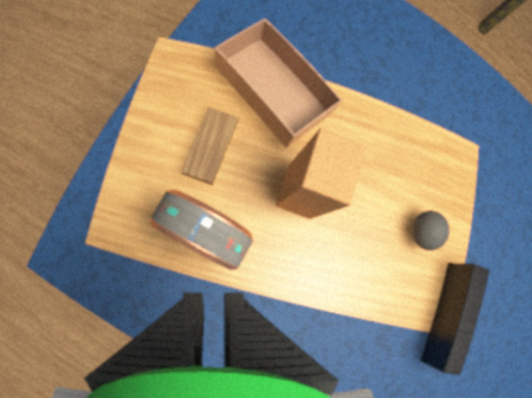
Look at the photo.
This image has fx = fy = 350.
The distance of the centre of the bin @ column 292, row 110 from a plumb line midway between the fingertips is 20.2 centimetres.
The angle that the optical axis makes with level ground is 78°.
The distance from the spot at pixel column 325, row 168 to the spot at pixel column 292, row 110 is 14.1 centimetres.
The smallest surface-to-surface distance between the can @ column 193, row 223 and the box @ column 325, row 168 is 4.0 centimetres.
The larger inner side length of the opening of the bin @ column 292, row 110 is 11.6 centimetres.
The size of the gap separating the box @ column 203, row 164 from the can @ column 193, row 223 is 2.5 centimetres.
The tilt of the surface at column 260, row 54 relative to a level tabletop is 0°.
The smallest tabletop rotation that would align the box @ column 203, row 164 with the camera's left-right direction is 70°.
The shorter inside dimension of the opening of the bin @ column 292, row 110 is 6.2 centimetres.
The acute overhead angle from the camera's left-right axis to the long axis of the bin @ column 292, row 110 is 51°.
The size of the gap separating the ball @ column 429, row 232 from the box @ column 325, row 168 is 10.6 centimetres.
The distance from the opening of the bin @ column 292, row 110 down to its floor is 3.7 centimetres.
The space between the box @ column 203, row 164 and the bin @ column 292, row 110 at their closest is 2.1 centimetres.
